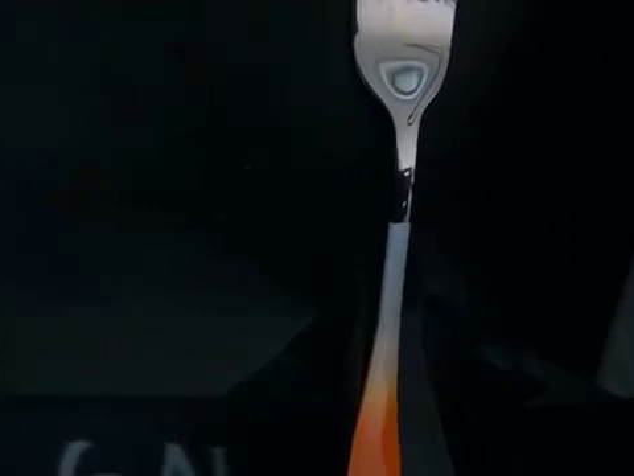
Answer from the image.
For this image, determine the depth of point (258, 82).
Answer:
9.0 cm
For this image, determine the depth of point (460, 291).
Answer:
10.9 cm
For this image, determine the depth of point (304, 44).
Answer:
8.8 cm
